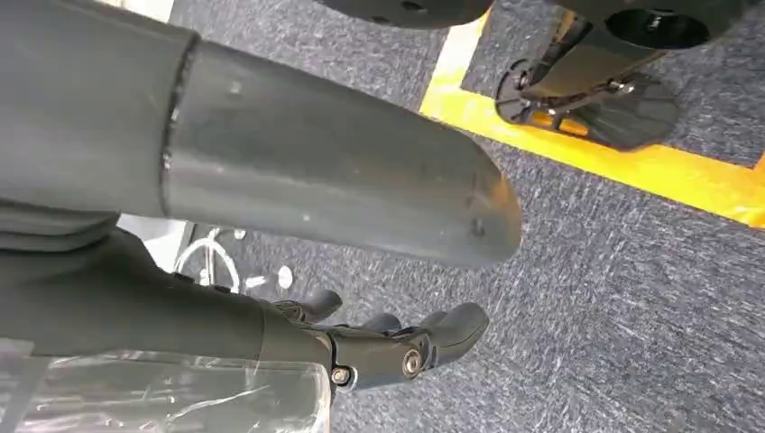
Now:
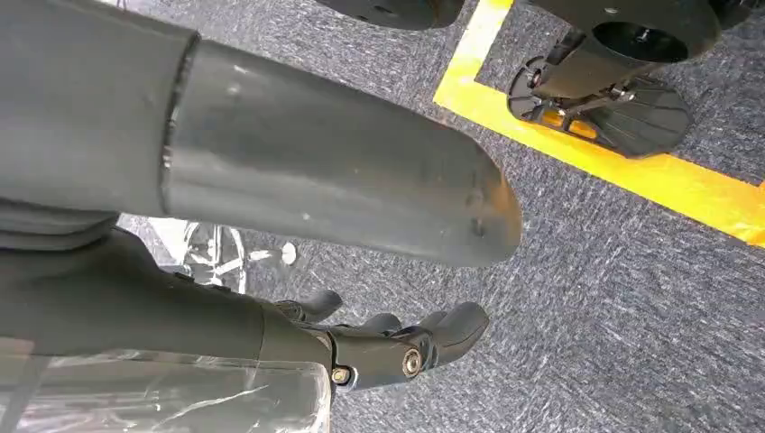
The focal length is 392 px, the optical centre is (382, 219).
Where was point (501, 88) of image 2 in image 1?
[487, 94]
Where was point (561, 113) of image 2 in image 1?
[551, 112]
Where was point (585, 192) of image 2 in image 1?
[581, 189]
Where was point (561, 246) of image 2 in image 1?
[563, 245]
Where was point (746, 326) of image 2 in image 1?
[758, 309]
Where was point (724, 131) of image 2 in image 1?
[713, 117]
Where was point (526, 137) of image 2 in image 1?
[517, 140]
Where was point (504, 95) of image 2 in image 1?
[491, 99]
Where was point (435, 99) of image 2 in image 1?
[422, 109]
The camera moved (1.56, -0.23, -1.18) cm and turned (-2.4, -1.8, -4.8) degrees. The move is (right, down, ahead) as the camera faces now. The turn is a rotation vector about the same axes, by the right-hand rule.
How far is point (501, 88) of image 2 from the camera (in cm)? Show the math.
Match in image 1: (487, 94)
Lens distortion: small
Corrected for the turn = (487, 94) rotated by (2.4, 1.8, 4.8) degrees = (513, 84)
Parallax in x = 513 - 501 = 12 px
Pixels from centre = 513 - 382 = 131 px
Depth = (focal length * move right - pixels from centre * move ahead) / parallax = (392 * 1.56 - 131 * (-1.18)) / 12 = (611.52 - (-154.58)) / 12 = 766.1 / 12 = 63.8 cm
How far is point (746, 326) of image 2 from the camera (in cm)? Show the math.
Match in image 1: (758, 309)
Lens distortion: small
Corrected for the turn = (758, 309) rotated by (2.4, 1.8, 4.8) degrees = (770, 327)
Parallax in x = 770 - 746 = 24 px
Pixels from centre = 770 - 382 = 388 px
Depth = (focal length * move right - pixels from centre * move ahead) / parallax = (392 * 1.56 - 388 * (-1.18)) / 24 = (611.52 - (-457.84)) / 24 = 1069.36 / 24 = 44.6 cm
